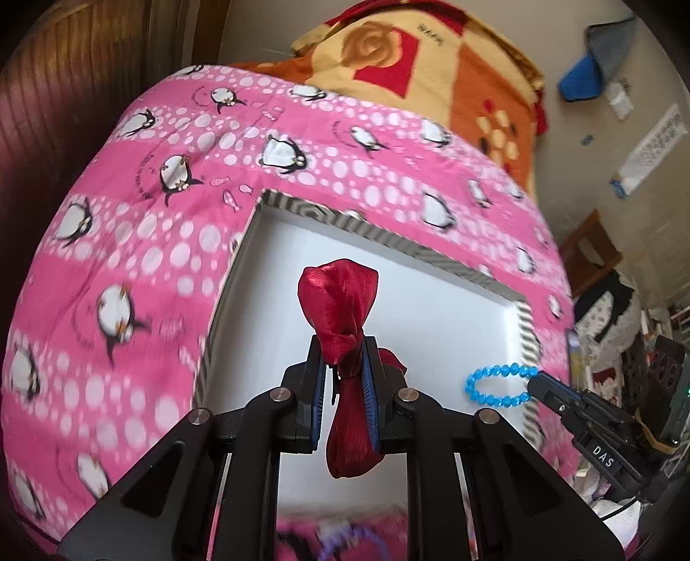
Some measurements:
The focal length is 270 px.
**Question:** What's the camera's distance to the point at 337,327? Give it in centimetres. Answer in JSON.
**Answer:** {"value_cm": 10.3}

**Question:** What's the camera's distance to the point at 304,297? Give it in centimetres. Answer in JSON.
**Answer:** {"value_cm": 11.4}

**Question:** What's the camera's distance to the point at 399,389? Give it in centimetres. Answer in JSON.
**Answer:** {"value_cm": 8.4}

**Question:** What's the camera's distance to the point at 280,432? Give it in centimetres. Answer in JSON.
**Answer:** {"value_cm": 6.6}

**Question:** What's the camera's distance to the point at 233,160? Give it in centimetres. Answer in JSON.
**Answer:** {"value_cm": 23.3}

